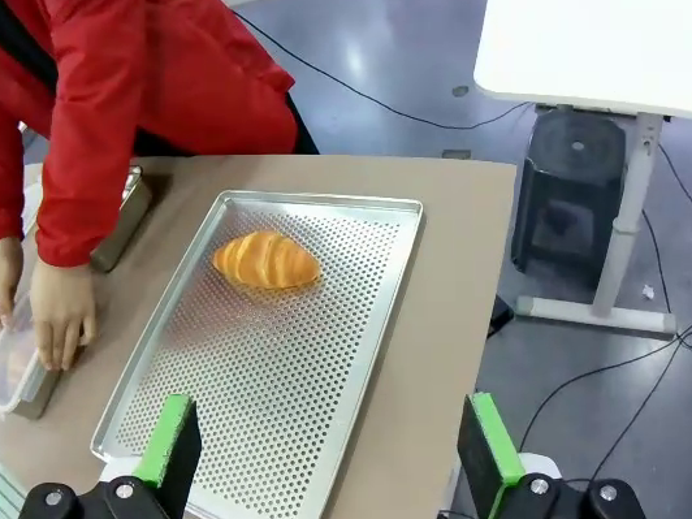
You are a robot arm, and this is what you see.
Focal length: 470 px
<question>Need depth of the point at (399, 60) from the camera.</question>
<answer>231.7 centimetres</answer>
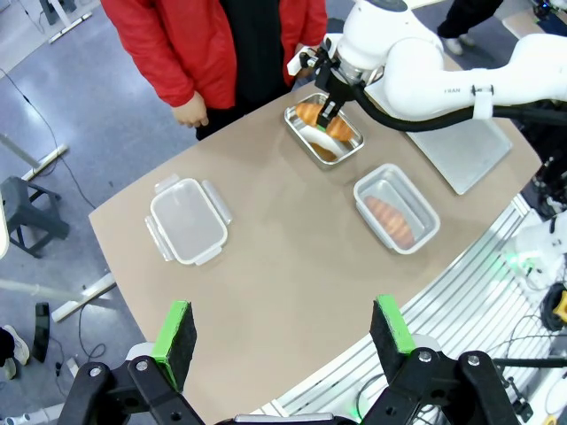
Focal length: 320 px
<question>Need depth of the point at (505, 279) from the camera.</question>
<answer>80.2 centimetres</answer>
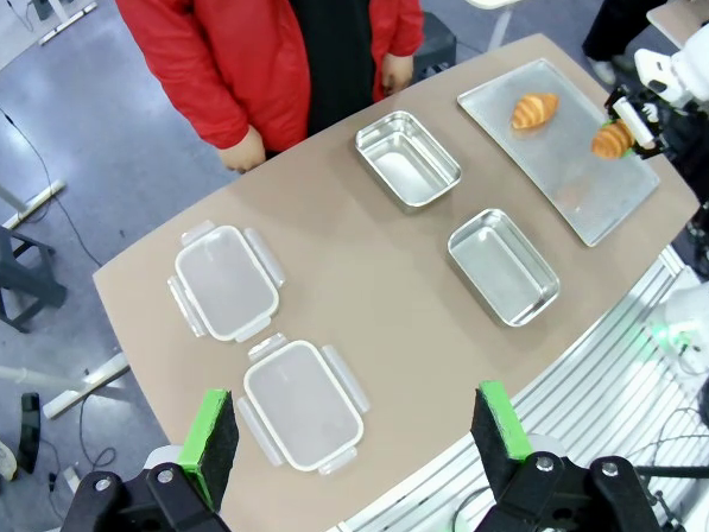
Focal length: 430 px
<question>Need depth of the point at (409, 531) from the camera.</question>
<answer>68.7 centimetres</answer>
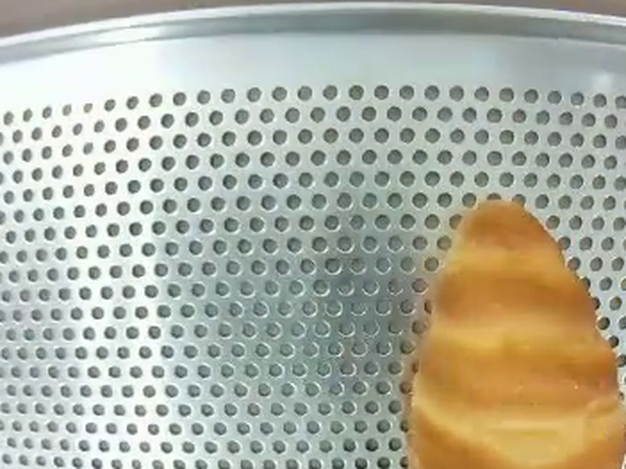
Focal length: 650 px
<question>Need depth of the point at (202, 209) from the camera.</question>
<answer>20.9 centimetres</answer>
